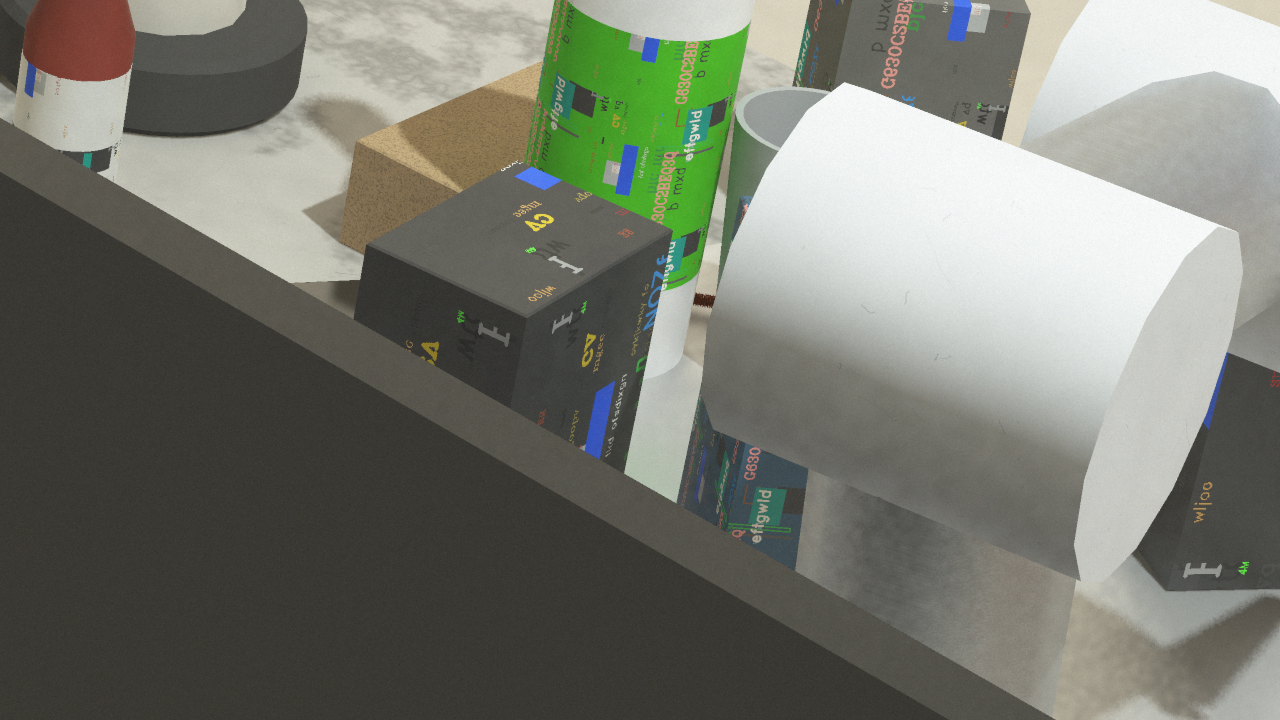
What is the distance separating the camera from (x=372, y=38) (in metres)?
2.323

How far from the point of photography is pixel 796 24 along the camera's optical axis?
15.059 feet

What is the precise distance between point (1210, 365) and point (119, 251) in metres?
0.318

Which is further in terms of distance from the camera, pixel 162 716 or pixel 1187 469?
pixel 1187 469

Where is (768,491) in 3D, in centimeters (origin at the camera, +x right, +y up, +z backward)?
(4.4, -4.5, -179.9)

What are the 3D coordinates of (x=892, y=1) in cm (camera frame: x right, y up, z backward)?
(10.2, 14.5, -214.6)

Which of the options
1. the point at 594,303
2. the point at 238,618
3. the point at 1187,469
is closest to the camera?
the point at 238,618

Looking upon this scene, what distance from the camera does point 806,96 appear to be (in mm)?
2090

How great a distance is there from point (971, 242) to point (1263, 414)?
65.6 centimetres

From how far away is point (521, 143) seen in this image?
215.1cm

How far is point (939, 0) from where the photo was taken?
7.059 ft

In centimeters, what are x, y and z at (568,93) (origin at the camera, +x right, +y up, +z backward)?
(-2.7, 10.2, -203.7)

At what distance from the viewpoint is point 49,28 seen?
206.9 cm

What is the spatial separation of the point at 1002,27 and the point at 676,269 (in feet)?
0.617

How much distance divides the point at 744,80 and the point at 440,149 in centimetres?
25.6

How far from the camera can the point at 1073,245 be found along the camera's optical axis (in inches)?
53.11

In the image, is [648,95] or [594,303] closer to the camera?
[594,303]

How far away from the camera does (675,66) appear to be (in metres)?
2.019

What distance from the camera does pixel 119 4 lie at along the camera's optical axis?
207.4 cm

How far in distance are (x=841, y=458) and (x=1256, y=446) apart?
64.1cm

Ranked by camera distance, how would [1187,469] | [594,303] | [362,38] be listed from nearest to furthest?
[594,303] → [1187,469] → [362,38]

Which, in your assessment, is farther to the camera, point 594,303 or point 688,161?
point 688,161

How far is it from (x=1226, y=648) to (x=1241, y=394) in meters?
0.096
